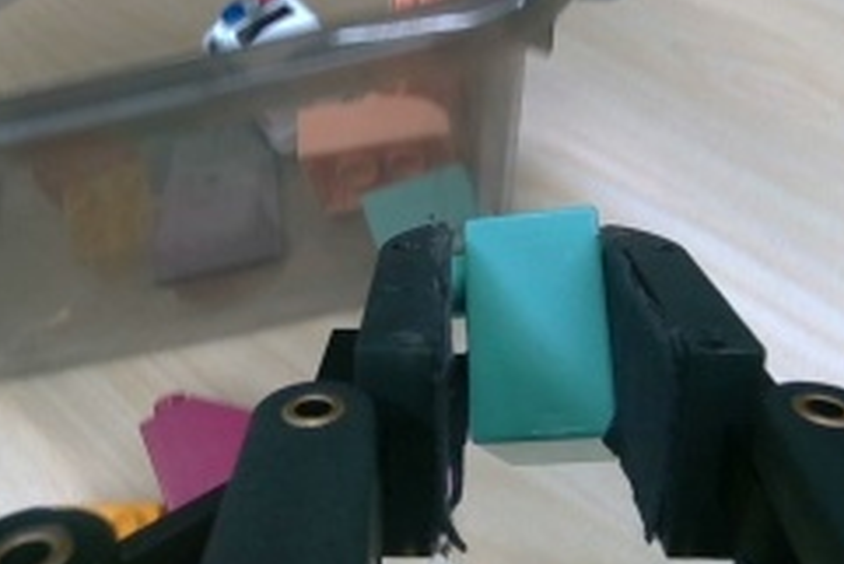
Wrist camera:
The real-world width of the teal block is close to 2 centimeters.
